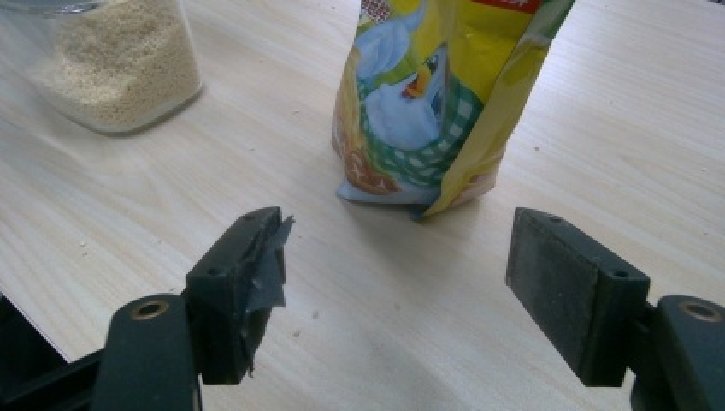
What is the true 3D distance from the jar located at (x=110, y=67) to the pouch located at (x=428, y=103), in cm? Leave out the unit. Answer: 16.3
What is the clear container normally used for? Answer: It is used for storing dry food or other loose goods.
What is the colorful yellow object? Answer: A printed plastic bag
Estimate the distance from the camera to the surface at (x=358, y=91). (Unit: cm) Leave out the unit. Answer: 14.8
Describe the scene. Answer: Two dark gripper fingers are open above a light wood-grain surface. A colorful printed package stands beyond them, and a transparent container of pale grains sits at the upper left. A few small crumbs are scattered on the surface.
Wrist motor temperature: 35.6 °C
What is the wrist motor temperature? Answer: 35.6 °C
